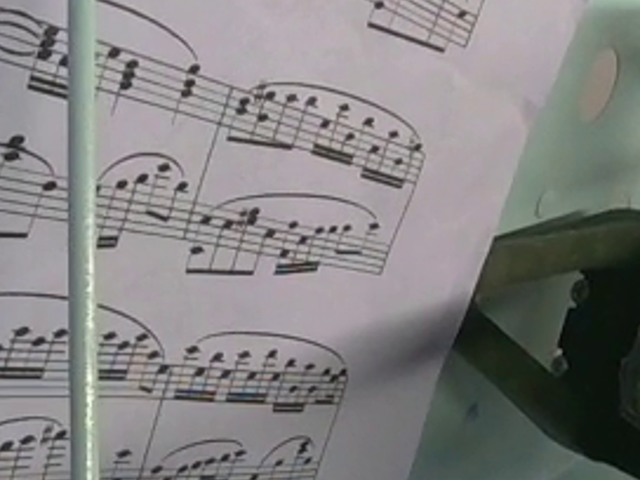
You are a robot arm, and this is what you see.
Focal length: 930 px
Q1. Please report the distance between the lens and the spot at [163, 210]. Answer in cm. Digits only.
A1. 13.3

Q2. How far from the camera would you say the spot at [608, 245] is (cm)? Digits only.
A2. 22.6

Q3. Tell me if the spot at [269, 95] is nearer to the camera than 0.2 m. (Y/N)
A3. Y

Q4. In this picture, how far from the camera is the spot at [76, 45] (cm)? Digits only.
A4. 11.0

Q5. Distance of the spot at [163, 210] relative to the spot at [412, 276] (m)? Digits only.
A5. 0.061

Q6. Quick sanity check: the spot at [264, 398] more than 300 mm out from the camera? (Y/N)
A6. N

